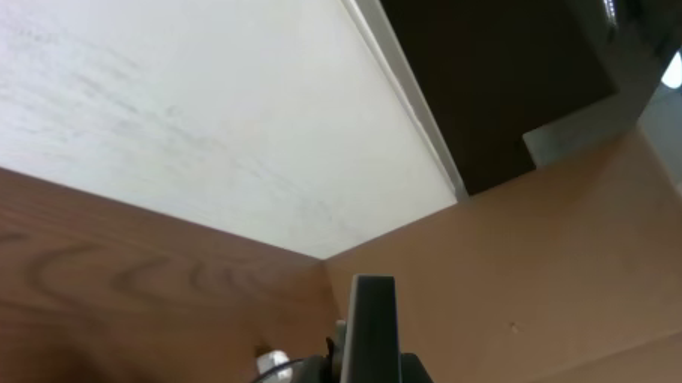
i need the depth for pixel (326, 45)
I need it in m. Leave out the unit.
0.462
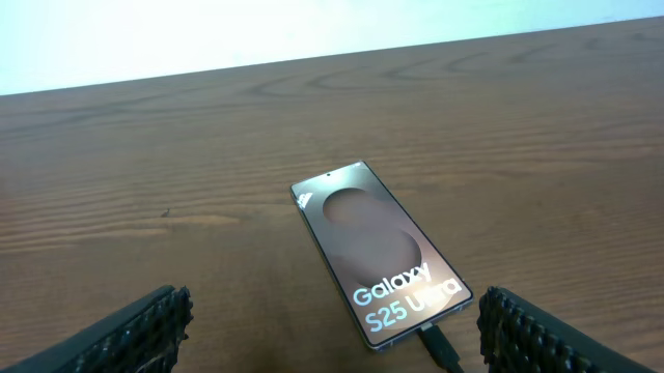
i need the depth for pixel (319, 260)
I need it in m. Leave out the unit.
0.255
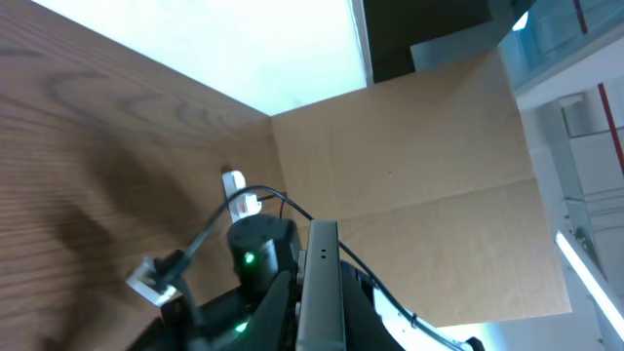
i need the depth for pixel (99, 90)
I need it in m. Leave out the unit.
0.434
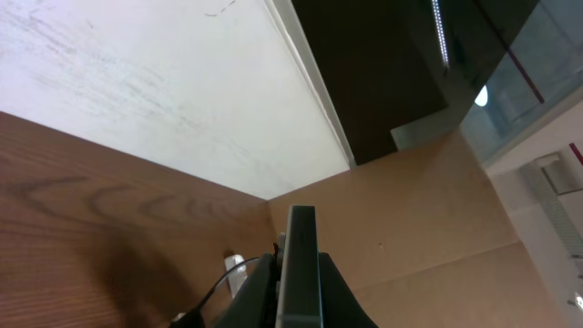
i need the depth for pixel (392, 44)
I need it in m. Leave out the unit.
0.589
